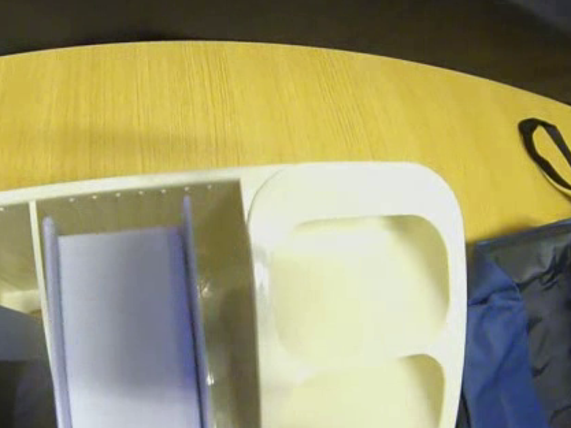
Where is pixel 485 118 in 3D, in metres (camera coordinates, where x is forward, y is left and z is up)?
(0.478, -0.247, 0.139)

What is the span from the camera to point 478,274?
0.350 metres

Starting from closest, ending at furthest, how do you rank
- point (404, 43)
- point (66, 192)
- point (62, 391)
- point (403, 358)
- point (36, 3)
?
point (62, 391) < point (66, 192) < point (403, 358) < point (36, 3) < point (404, 43)

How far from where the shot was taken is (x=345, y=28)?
41.1 cm

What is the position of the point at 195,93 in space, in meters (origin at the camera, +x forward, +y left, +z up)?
(0.386, 0.076, 0.129)

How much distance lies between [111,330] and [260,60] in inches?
15.28

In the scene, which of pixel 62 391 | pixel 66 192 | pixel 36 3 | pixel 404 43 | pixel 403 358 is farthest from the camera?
pixel 404 43

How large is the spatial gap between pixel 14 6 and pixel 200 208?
305 millimetres

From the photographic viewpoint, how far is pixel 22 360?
16.9 cm

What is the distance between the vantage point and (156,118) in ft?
1.200

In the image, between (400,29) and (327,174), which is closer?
(327,174)

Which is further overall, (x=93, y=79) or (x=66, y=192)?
(x=93, y=79)

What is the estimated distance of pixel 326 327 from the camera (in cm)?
16.0

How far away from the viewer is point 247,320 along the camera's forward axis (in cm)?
15.6

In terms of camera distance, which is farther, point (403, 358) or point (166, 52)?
point (166, 52)

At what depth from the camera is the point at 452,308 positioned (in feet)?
0.568

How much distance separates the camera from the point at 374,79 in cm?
44.8

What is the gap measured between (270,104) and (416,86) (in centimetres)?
18.3

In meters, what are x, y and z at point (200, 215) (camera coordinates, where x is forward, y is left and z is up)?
(0.176, 0.035, 0.000)

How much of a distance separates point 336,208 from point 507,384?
0.973 ft

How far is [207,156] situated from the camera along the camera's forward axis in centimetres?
36.3

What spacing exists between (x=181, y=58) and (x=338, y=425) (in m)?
0.383

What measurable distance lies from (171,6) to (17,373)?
35.9cm
